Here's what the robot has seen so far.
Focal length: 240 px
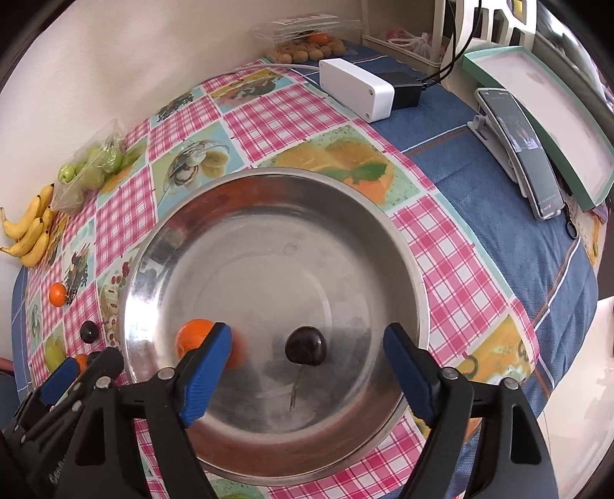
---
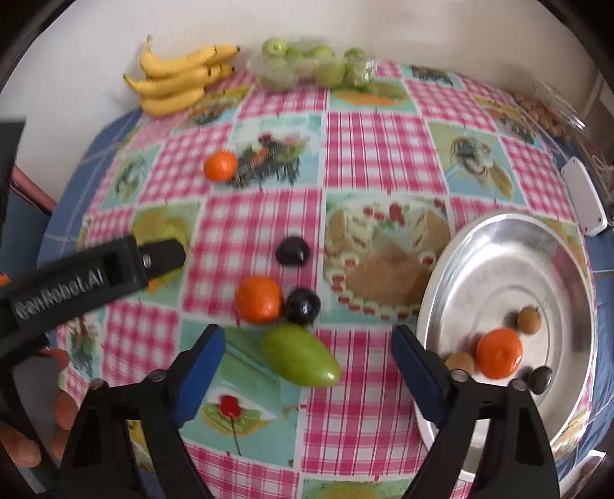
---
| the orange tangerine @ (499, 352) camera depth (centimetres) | 11.4 |
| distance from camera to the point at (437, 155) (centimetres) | 20.7 |
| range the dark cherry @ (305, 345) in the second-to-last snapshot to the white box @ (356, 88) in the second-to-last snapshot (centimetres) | 25.9 |
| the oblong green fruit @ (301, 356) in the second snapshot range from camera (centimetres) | 13.8 |
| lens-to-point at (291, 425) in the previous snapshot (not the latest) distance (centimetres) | 14.0 |
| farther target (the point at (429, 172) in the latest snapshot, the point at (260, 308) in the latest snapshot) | point at (429, 172) in the latest snapshot |
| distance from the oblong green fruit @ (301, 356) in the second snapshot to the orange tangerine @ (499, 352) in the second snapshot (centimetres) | 14.0 |
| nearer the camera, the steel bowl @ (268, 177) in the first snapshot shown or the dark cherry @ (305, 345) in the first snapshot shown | dark cherry |
